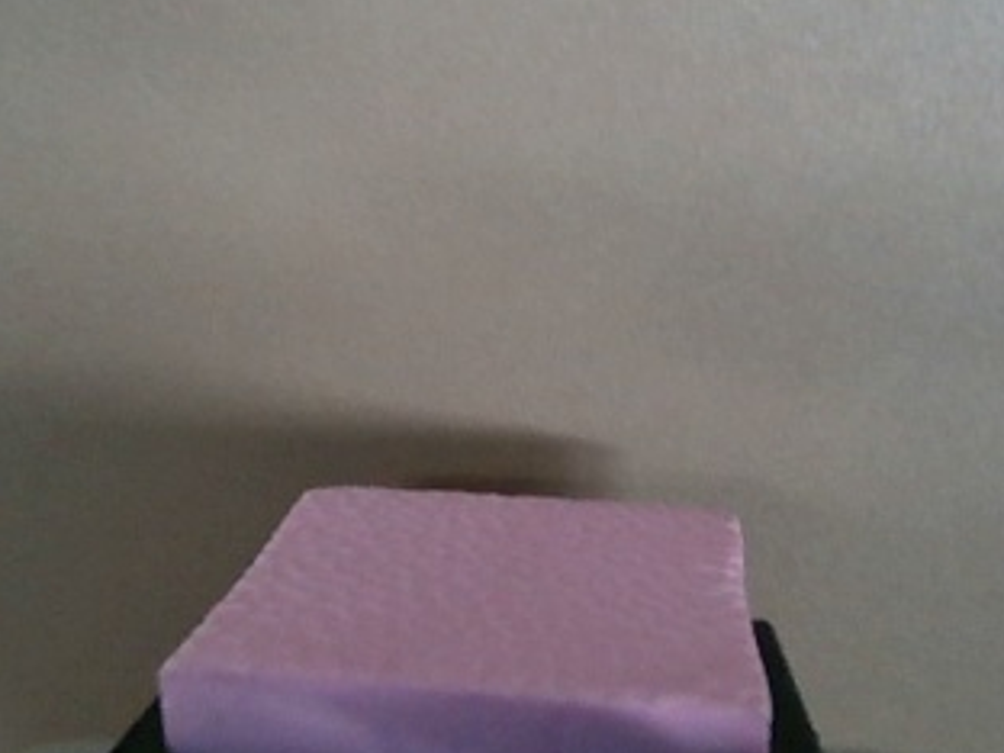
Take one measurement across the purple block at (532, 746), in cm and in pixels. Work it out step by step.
Actual size ≈ 5.8 cm
Opposite edges: (172, 746), (767, 746)
Size in the image = 767 - 172 = 595 px
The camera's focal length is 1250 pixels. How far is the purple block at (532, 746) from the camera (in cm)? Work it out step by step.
Distance from the camera = focal length × actual size / size in the image = 1250 × 5.8 / 595 = 12.2 cm
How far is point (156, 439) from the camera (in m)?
0.188
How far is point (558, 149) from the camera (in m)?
0.187
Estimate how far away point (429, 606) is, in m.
0.130
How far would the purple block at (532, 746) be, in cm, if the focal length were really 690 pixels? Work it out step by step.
Distance from the camera = focal length × actual size / size in the image = 690 × 5.8 / 595 = 6.7 cm
